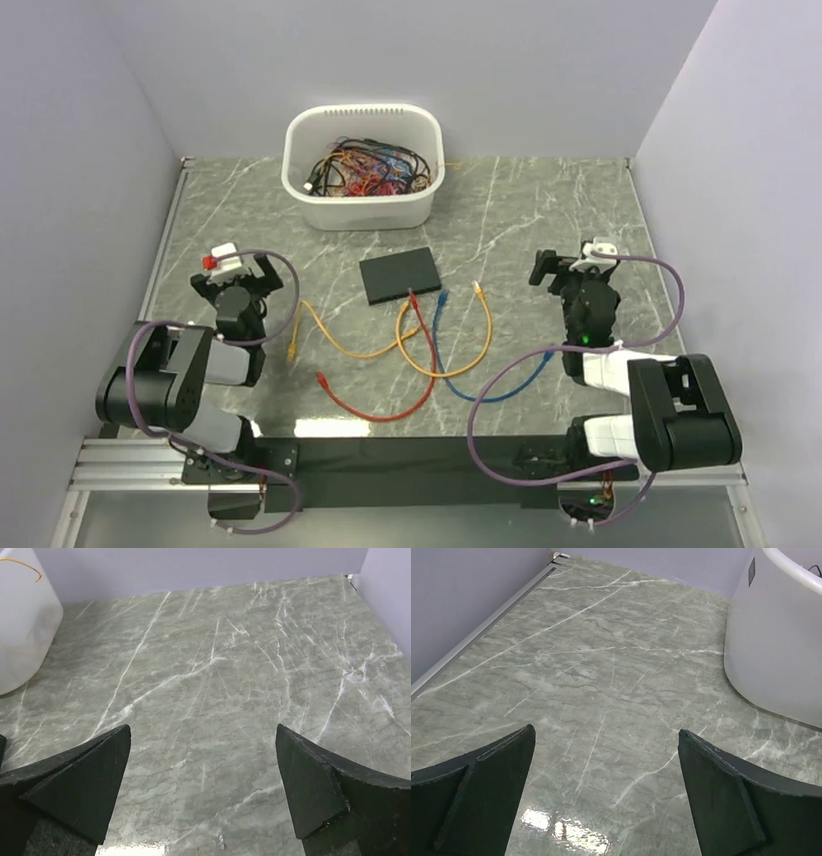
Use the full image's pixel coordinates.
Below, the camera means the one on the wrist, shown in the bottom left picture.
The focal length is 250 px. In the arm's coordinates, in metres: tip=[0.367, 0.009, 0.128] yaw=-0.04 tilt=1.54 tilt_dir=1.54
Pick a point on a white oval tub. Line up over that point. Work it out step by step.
White oval tub: at (19, 625)
Where the gripper would land: (218, 796)
Error right in the image ≈ -0.245 m
Error up in the image ≈ 0.191 m
Image right, in the arm's axes = (cos(yaw), sin(yaw)) = (cos(-0.04), sin(-0.04)) = (0.999, -0.040)
Image up, in the arm's axes = (-sin(yaw), cos(yaw)) = (0.040, 0.999)
Move = error right × image right + error up × image up = -0.245 × (0.999, -0.040) + 0.191 × (0.040, 0.999) = (-0.237, 0.201) m
Target = tip + move = (0.367, 0.009) + (-0.237, 0.201) = (0.130, 0.210) m
Length of the move = √((-0.237)² + 0.201²) = 0.311 m
Lined up before the move (within 0.02 m)? 0.311 ≥ 0.02, so no
